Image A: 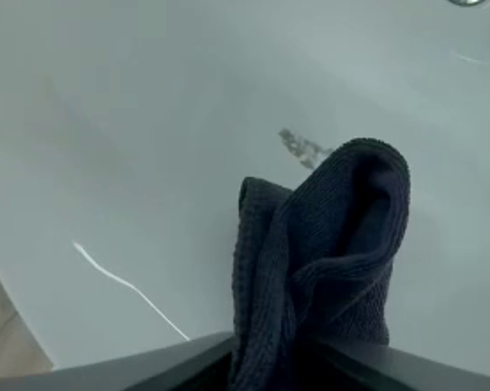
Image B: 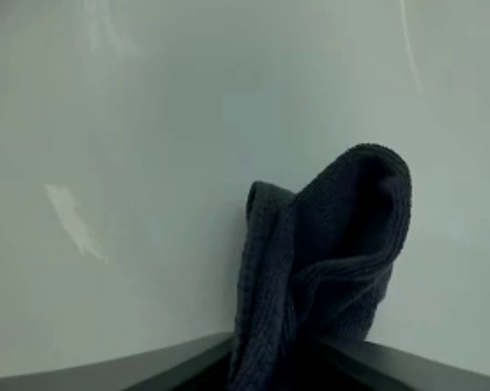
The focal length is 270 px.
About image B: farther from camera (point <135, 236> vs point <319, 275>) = point <135, 236>
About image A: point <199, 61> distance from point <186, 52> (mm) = 14
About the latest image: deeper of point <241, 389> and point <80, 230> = point <80, 230>
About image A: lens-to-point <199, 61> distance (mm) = 222
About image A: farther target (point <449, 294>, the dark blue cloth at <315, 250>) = point <449, 294>
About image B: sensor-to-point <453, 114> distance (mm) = 145
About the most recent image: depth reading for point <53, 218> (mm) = 125
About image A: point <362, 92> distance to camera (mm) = 211
